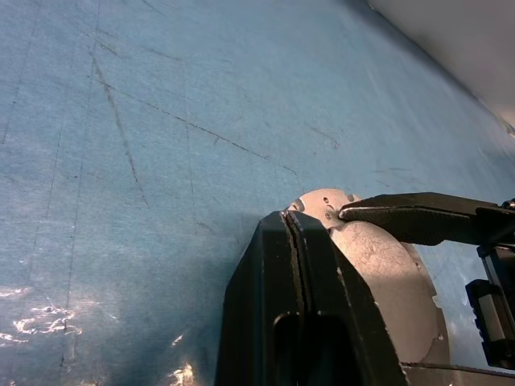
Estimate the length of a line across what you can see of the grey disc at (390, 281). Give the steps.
Actual span ≈ 7.4 cm
Opposite edges: (323, 189), (433, 340)
Span in the image = √((433 − 323)² + (340 − 189)²) = 187 px
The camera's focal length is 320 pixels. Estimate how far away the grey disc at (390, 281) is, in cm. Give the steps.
Distance from the camera = focal length × actual span / span in the image = 320 × 7.4 / 187 = 12.7 cm
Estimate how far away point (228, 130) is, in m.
0.184
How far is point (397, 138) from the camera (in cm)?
32.6
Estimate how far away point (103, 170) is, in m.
0.127
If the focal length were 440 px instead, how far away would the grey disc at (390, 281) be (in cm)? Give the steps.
Distance from the camera = focal length × actual span / span in the image = 440 × 7.4 / 187 = 17.4 cm
